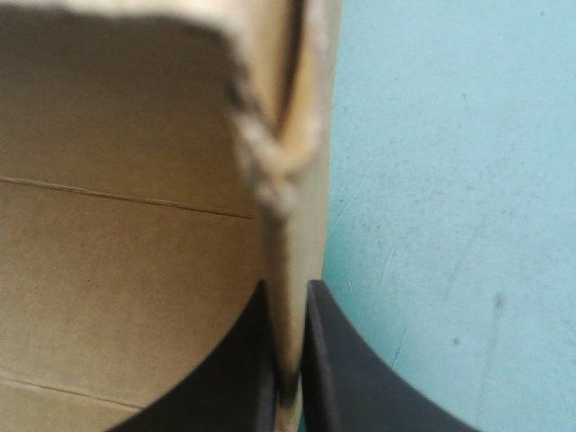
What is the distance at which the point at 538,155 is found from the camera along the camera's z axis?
305mm

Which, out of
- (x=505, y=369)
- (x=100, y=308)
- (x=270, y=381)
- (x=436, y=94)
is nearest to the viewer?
(x=270, y=381)

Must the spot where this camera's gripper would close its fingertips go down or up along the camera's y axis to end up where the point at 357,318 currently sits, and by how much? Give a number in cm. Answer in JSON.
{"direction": "down", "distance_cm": 4.9}

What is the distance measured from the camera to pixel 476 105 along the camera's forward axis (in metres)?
0.319

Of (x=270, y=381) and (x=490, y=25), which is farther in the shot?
(x=490, y=25)

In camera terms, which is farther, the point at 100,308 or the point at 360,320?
the point at 360,320

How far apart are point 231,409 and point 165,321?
167 mm

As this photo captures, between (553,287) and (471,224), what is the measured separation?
6.1 centimetres

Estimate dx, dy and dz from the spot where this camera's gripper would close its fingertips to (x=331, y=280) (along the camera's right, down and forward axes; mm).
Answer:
(29, 26, 180)

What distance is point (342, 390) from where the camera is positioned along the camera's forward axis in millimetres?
70

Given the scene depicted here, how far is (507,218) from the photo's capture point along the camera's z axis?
29.7 centimetres

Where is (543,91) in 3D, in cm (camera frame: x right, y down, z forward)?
(18.0, -7.3, 31.5)

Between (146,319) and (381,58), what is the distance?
0.247m

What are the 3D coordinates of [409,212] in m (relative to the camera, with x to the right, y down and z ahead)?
(0.085, 0.012, 0.306)

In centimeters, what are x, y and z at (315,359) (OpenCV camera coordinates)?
(0.5, 3.1, 8.3)

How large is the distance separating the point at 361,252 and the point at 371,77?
13.2 cm

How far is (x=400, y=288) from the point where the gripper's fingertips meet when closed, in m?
0.190

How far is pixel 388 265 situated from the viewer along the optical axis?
300 millimetres

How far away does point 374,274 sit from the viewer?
0.982ft

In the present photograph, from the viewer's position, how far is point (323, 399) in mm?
72

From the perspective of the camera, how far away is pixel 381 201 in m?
0.311

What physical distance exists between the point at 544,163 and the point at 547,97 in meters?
0.049

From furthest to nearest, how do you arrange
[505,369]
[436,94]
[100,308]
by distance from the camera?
[436,94], [505,369], [100,308]

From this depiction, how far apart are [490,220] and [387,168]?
0.076 metres

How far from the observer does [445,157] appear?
1.026 feet

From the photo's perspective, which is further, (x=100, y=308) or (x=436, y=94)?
(x=436, y=94)

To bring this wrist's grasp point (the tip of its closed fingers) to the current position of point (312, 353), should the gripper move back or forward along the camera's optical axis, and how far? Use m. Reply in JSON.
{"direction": "back", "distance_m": 0.036}
